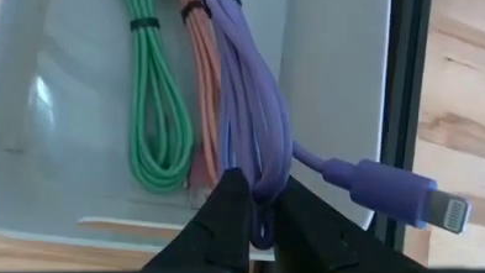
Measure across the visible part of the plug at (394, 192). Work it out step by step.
Real size ≈ 1.1 cm
Opposite edges: (387, 213), (403, 169)
Size in pixels = √((403 - 387)² + (213 - 169)²) = 47 px
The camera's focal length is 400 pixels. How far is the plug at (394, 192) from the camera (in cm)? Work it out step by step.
Depth = focal length · real size / size in pixels = 400 · 1.1 / 47 = 9.4 cm
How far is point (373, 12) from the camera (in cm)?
15.8
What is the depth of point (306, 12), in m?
0.209
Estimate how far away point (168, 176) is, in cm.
18.4
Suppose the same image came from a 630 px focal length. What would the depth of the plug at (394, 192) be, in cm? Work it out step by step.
Depth = focal length · real size / size in pixels = 630 · 1.1 / 47 = 14.7 cm
